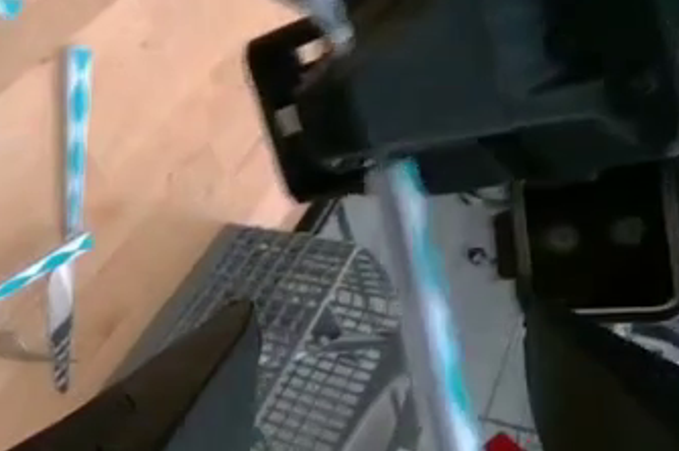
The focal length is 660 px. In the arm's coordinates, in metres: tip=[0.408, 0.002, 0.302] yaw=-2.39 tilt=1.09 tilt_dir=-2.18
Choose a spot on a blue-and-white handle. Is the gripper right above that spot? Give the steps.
Blue-and-white handle: at (448, 431)
Where the gripper would land: left of the image
Error right in the image ~ 0.011 m
Error up in the image ~ -0.023 m
Image right, in the arm's axes = (cos(yaw), sin(yaw)) = (cos(-2.39), sin(-2.39)) = (-0.731, -0.683)
Image up, in the arm's axes = (-sin(yaw), cos(yaw)) = (0.683, -0.731)
Move = error right * image right + error up * image up = 0.011 * (-0.731, -0.683) + (-0.023) * (0.683, -0.731) = (-0.024, 0.009) m
Goal = tip + move = (0.408, 0.002) + (-0.024, 0.009) = (0.384, 0.011) m
Distance to move = sqrt((-0.024)**2 + 0.009**2) = 0.026 m
Lined up (within 0.02 m)? 0.026 >= 0.02, so no
